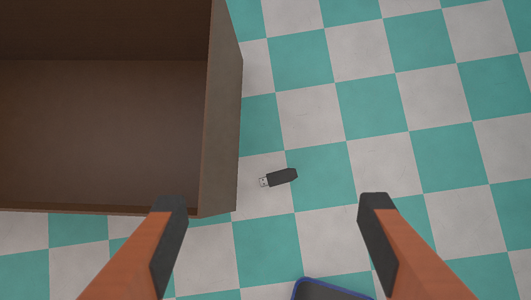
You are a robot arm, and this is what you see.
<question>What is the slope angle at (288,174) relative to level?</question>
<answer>~2°</answer>
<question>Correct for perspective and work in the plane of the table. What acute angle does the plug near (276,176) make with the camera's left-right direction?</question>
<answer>~15°</answer>
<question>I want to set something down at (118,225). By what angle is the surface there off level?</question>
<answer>~0°</answer>
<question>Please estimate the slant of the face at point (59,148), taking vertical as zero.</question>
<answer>~90°</answer>
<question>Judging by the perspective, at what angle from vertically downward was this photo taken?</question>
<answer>~10°</answer>
